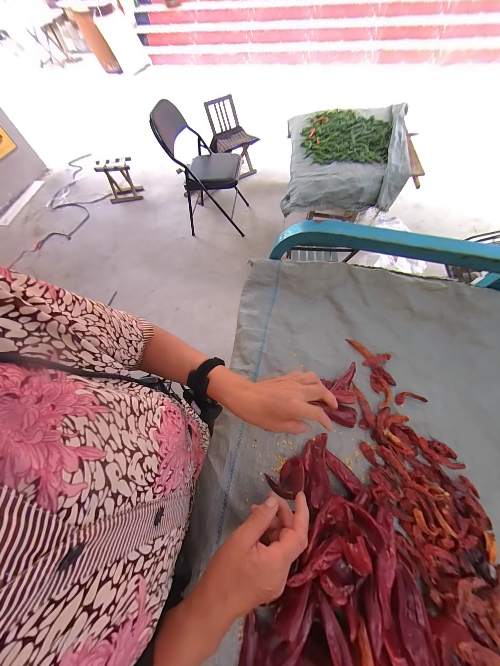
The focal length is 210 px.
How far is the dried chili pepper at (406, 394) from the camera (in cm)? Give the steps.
Opposite edges: (395, 403), (427, 399)
Real span ≈ 5.9 cm
Apparent span = √((427 − 395)² + (403 − 399)²) = 32 px
Distance from the camera = focal length × real span ÷ apparent span = 210 × 5.9 ÷ 32 = 38.7 cm
